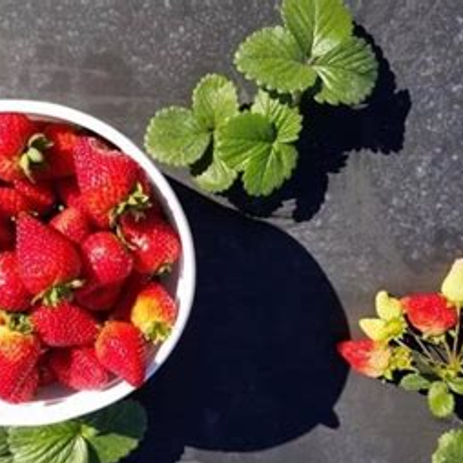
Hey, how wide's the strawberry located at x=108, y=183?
4.4 centimetres or so.
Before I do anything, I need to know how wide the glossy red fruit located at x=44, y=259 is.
3.7 centimetres or so.
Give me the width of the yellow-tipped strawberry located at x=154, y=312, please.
Maybe 2.9 centimetres.
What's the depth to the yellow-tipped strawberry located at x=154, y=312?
That's 110.7 centimetres.
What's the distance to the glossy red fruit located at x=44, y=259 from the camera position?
106.7 centimetres, roughly.
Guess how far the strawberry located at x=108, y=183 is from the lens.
It's roughly 108.1 centimetres from the lens.
